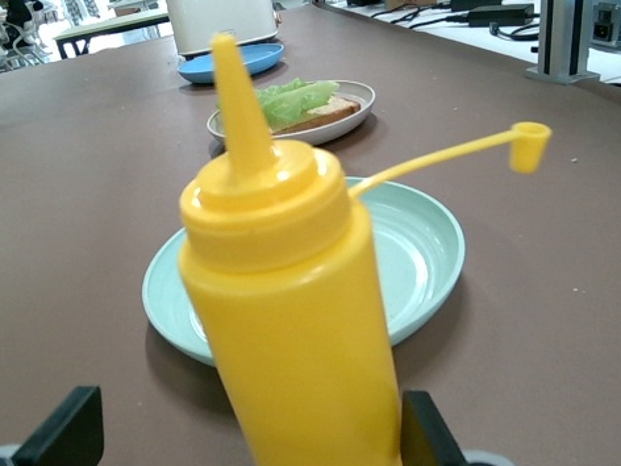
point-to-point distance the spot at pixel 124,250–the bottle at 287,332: 34.3 centimetres
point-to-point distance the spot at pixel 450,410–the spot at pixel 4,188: 57.6 centimetres
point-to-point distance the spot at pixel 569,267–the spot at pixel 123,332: 27.6 centimetres
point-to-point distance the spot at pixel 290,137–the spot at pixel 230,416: 31.8 centimetres
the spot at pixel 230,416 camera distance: 25.0 centimetres
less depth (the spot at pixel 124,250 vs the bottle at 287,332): the bottle at 287,332
